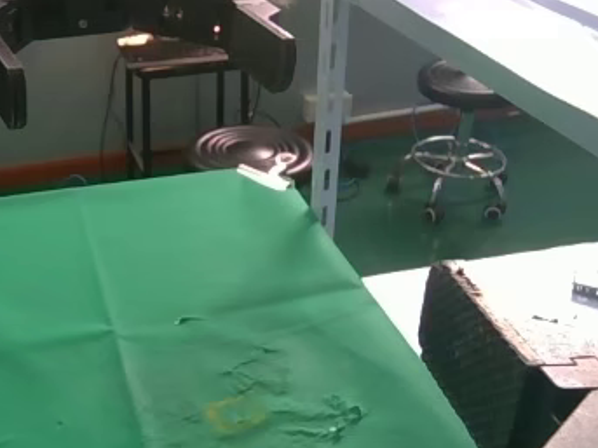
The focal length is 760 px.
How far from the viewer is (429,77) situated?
249.7 centimetres

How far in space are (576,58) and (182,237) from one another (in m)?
0.44

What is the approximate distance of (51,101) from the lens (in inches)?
97.03

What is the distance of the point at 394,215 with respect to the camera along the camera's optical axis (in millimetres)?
2570

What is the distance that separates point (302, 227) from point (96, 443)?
37.8cm

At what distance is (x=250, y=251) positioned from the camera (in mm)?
832

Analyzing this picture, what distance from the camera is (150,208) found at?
0.90 meters

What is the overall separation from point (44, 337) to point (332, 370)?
0.872 feet

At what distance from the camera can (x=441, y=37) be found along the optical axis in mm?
612

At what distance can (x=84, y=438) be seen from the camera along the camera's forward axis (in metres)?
0.59

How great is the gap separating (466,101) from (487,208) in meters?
0.37

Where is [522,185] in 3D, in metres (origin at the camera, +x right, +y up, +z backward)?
(0.731, 0.128, -2.775)

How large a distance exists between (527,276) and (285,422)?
48.8cm

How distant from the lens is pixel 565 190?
9.059ft

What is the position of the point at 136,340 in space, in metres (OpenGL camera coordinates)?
(-0.151, -0.109, -0.694)

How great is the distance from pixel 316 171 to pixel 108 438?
0.42 metres

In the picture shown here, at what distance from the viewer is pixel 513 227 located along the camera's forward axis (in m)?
2.54

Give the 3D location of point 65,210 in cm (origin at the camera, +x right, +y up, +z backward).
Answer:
(-27.9, 1.7, -87.8)
